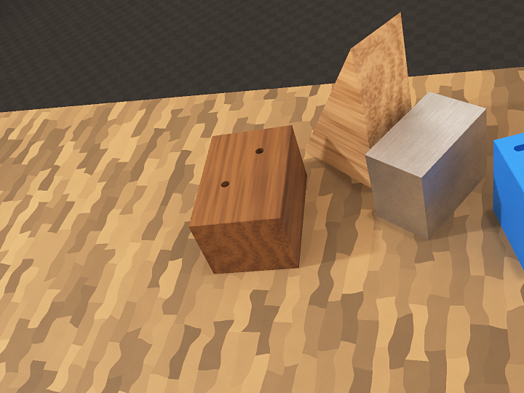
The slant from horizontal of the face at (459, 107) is 0 degrees.
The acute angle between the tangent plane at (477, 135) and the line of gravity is 0 degrees.
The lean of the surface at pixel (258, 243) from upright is 0 degrees.
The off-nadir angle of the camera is 47 degrees.
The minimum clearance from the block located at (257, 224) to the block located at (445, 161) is 5 cm.
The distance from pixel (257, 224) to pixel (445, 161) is 12 cm.
